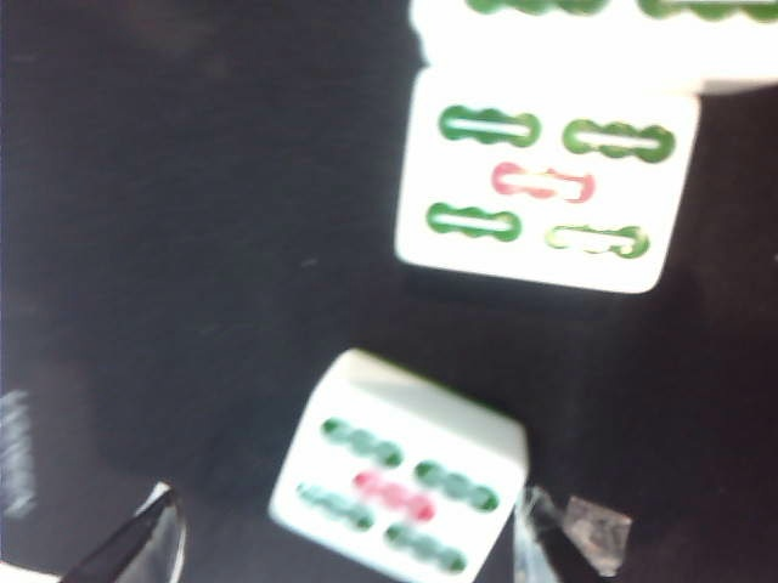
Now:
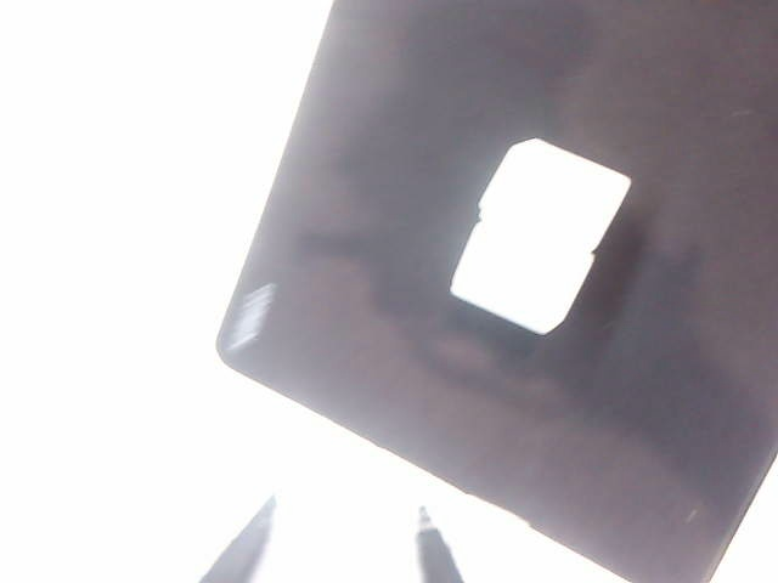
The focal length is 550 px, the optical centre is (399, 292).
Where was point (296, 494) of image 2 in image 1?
out of view
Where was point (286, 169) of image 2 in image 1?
out of view
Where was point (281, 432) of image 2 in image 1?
out of view
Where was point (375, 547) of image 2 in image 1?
out of view
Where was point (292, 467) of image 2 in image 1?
out of view
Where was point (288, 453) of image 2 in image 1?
out of view
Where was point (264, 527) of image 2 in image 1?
on the gripper
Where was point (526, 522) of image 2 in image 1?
out of view
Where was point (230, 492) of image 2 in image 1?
out of view
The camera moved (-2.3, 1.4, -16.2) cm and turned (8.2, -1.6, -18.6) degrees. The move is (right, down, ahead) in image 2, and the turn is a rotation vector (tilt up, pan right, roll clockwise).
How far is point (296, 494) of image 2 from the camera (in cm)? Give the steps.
In image 1: out of view, so can't triangulate
Depth ≈ 31.7 cm
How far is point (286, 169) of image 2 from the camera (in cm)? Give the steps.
In image 1: out of view, so can't triangulate
Depth ≈ 29.9 cm
